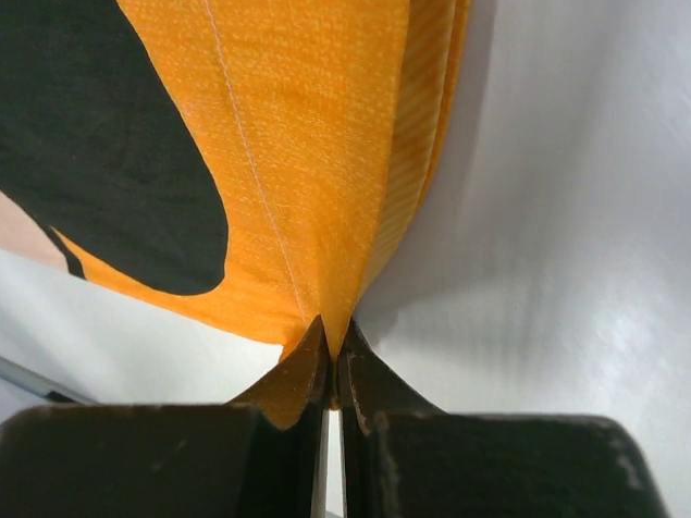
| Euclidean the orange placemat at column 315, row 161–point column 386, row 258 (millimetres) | 31 |
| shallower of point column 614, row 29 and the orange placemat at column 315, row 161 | point column 614, row 29 |
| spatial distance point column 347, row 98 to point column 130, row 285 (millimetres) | 152 |
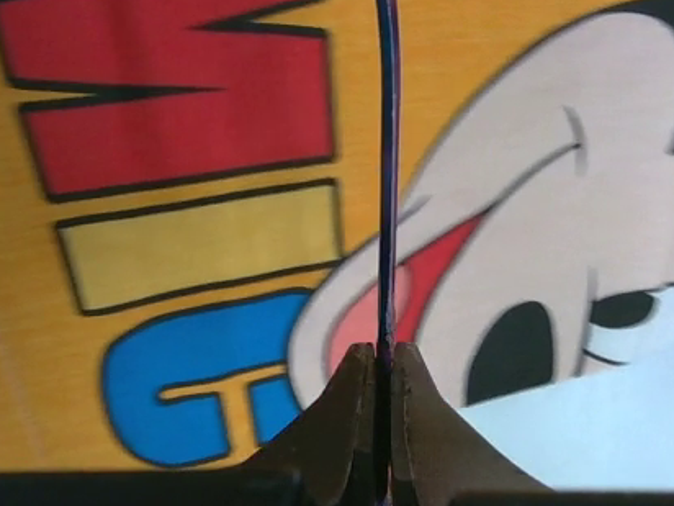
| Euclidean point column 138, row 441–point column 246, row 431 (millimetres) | 33 |
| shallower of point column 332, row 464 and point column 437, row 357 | point column 332, row 464 |
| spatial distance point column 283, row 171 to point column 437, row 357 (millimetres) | 92 |
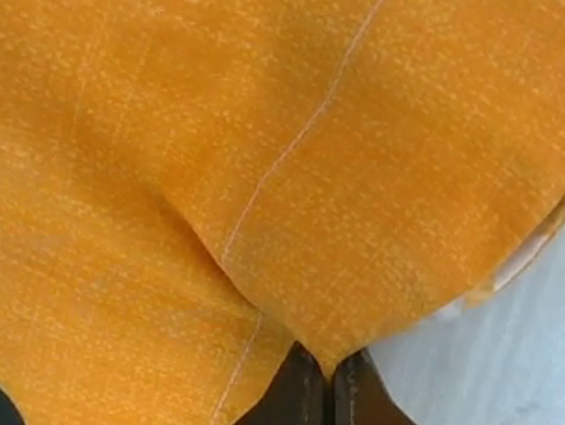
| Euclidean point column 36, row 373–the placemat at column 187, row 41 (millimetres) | 78 |
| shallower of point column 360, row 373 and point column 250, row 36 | point column 360, row 373 |
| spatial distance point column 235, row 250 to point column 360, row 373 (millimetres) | 38 |
